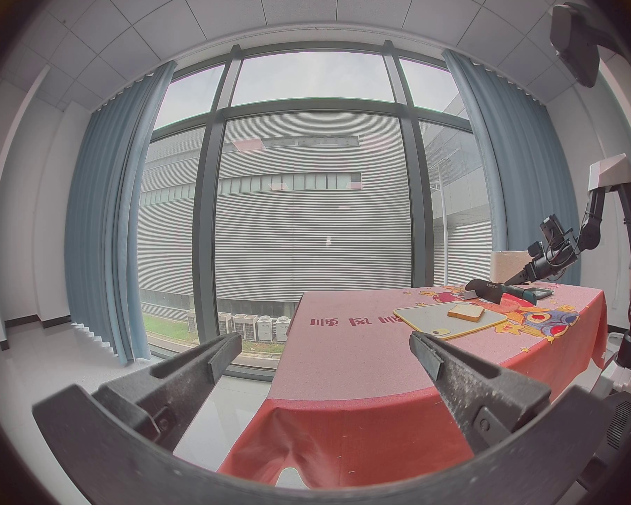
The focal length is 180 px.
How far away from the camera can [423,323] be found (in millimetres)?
355

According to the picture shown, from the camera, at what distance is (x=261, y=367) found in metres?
1.164

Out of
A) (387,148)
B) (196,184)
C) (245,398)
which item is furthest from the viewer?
(387,148)

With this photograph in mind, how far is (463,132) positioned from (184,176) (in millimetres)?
2308

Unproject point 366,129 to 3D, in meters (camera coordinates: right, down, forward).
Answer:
(0.373, -0.908, 1.140)

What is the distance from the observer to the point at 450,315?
365 mm

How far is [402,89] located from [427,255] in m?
1.265

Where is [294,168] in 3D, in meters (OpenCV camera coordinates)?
(-0.146, -0.575, 1.162)

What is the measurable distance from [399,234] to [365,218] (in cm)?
25.7

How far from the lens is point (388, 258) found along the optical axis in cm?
115.4

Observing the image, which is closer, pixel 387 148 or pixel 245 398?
pixel 245 398

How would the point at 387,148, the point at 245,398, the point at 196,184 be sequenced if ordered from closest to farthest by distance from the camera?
the point at 245,398 < the point at 196,184 < the point at 387,148

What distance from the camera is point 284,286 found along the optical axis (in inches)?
46.64

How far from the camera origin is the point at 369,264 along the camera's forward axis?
1.160m

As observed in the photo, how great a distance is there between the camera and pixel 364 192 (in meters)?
1.150

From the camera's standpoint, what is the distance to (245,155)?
117.2 cm

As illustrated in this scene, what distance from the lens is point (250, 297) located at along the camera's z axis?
3.925 ft

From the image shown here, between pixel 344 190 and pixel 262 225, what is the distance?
1.956 ft

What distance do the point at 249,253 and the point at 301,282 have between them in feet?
1.321

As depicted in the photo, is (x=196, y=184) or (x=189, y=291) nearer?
(x=196, y=184)

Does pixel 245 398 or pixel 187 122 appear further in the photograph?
pixel 187 122

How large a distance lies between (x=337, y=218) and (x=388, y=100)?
1118 millimetres

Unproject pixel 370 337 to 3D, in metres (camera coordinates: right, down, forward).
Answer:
(0.107, 0.168, 0.328)
